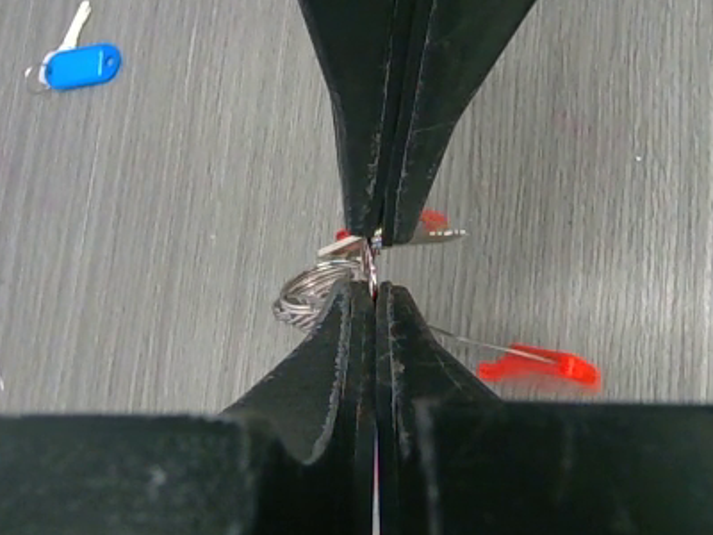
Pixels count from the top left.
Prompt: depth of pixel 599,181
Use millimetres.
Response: 277

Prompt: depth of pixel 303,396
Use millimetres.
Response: 87

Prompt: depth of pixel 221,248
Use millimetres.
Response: 340

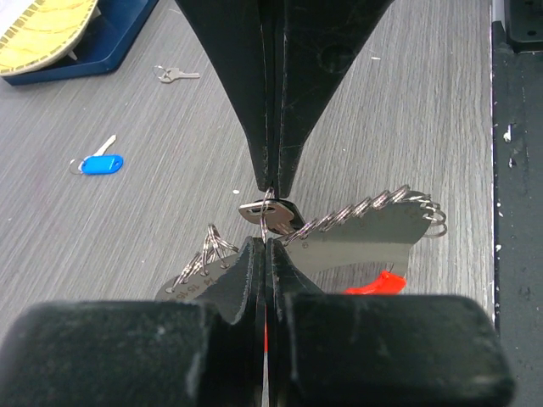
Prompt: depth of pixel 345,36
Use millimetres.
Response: 72

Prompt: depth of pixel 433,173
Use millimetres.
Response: 243

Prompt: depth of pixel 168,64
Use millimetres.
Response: 404

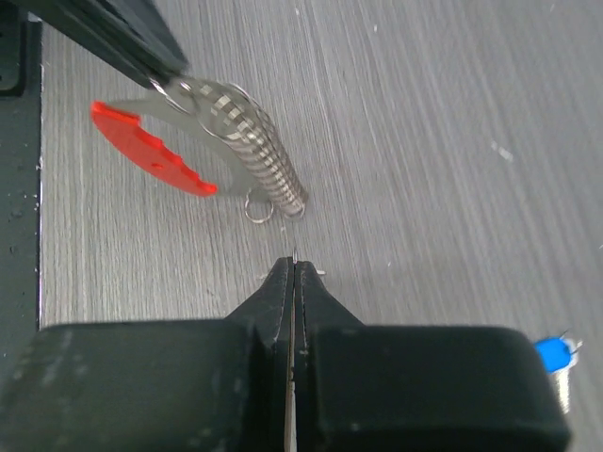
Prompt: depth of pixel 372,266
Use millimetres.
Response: 280

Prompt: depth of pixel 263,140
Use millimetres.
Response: 170

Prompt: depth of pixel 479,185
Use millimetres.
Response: 307

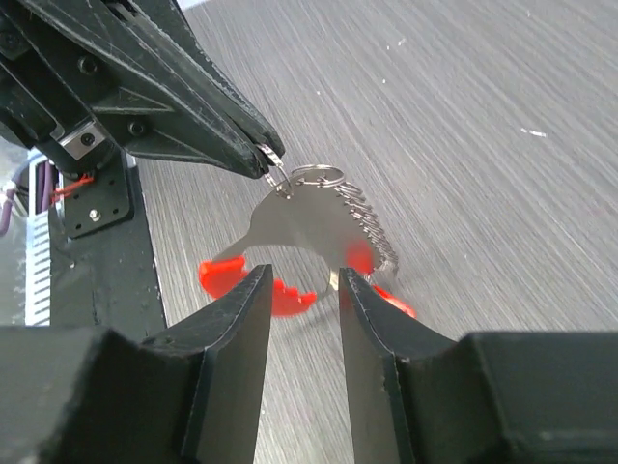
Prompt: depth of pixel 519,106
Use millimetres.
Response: 366

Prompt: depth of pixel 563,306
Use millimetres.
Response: 274

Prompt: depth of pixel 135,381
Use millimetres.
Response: 41

